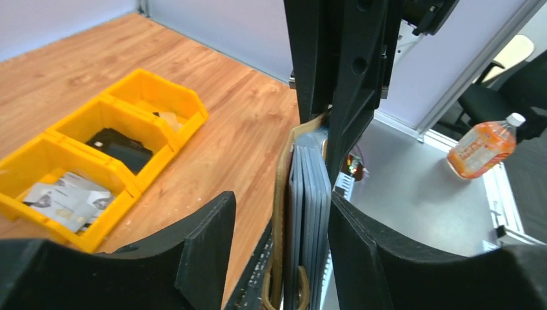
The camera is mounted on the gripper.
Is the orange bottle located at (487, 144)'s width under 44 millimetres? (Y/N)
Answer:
N
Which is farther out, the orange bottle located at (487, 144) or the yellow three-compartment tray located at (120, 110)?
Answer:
The orange bottle
